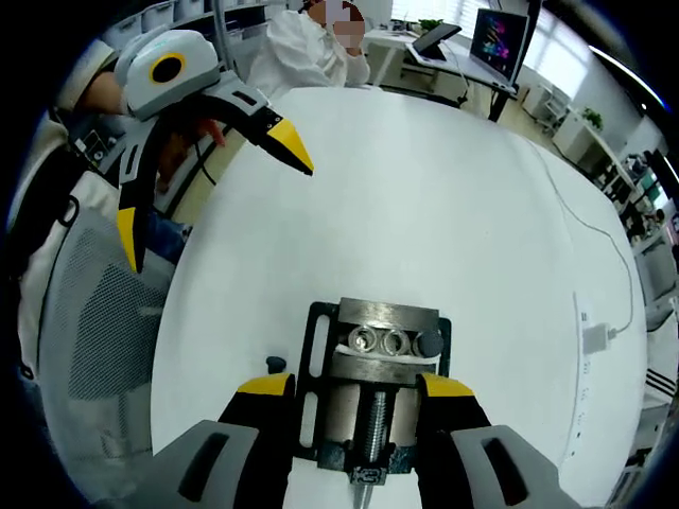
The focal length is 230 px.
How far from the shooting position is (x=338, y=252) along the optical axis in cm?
23.1

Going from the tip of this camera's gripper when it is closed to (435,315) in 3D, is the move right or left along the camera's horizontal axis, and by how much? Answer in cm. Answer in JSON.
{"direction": "right", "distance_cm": 6.3}

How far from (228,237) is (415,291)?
218 mm

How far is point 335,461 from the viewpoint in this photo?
13.3 centimetres

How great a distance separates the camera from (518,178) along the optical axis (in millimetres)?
307

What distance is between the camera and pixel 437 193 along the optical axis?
0.891 feet

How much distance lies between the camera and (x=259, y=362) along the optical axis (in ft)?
0.61

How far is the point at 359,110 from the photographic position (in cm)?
35.2

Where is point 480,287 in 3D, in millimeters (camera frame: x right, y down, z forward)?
(145, 19, 222)

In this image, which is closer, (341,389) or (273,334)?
(341,389)

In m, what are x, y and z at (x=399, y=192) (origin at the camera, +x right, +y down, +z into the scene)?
(0.062, -0.099, 0.267)

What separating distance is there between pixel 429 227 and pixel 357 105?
1.028ft

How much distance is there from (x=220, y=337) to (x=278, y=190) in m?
0.19

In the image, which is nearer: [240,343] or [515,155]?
[240,343]

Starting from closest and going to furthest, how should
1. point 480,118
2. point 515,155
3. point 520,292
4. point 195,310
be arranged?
point 195,310
point 520,292
point 515,155
point 480,118

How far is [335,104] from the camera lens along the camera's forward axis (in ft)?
1.19

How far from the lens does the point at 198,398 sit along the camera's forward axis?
0.16 meters

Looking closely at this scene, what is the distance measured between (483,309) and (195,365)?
0.31 meters

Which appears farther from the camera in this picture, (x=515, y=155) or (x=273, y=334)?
(x=515, y=155)

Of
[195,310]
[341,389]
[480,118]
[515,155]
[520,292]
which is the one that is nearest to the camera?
[341,389]

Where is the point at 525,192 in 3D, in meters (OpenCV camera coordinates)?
(0.314, -0.140, 0.294)

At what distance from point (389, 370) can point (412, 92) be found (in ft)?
9.57

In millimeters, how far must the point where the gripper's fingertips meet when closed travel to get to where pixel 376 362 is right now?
28

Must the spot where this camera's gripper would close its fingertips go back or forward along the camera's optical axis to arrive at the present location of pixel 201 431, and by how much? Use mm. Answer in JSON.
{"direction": "back", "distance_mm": 78}

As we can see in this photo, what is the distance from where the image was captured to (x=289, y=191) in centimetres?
26.3

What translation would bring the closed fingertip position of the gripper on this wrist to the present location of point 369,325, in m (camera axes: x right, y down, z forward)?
(0.010, -0.022, 0.033)

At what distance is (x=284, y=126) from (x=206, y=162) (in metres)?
1.71
